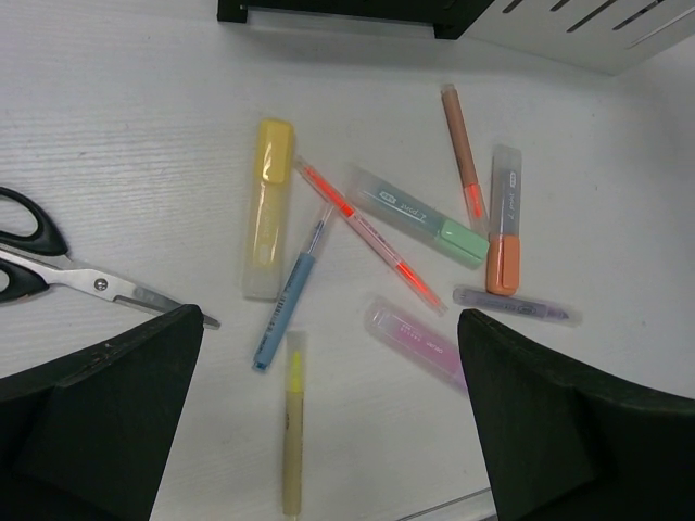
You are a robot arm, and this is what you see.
**How far apart sideways are the gripper tips and the pink-purple marker near (389, 325), and in what direction in cm? Answer in a sentence.**
The lateral shift required before the jaws line up with the pink-purple marker near (389, 325) is 3.7 centimeters to the right.

**How far is the fingertip position from the yellow marker near (274, 145) in cm? Answer in a sentence.**
The distance from the fingertips to the yellow marker near (274, 145) is 15.7 centimeters.

**Tell me whether the blue pen sits left of the fingers.**
Yes.

